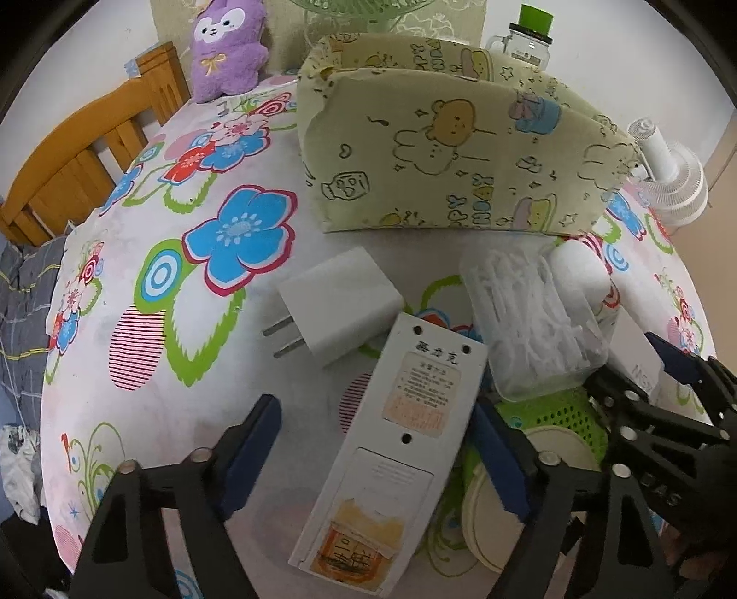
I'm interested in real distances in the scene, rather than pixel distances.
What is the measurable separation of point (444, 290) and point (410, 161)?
0.072m

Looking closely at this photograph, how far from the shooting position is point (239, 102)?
279mm

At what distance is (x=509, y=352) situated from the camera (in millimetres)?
117

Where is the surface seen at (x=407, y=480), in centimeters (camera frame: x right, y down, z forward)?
(1.3, 5.8, 9.2)

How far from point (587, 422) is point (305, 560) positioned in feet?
0.501

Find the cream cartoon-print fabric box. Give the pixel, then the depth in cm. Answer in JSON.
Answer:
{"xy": [461, 161], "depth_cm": 11.6}

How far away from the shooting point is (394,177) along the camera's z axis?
12.6 centimetres

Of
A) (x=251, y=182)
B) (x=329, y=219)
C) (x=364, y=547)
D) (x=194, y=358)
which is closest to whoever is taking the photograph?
(x=364, y=547)

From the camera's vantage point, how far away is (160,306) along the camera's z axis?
0.146m

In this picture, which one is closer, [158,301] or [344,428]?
[344,428]

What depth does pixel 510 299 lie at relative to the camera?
130 mm

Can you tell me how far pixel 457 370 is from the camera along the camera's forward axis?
0.111m

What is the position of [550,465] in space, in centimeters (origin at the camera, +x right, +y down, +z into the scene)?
(5.2, 4.2, 6.3)

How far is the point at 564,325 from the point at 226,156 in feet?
0.992

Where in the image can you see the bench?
(115,112)

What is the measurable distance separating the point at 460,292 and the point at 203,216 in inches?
7.50

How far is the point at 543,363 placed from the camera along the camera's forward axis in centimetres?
10.9

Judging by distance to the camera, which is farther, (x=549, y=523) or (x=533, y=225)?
(x=533, y=225)

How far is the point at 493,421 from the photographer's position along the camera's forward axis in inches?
3.60
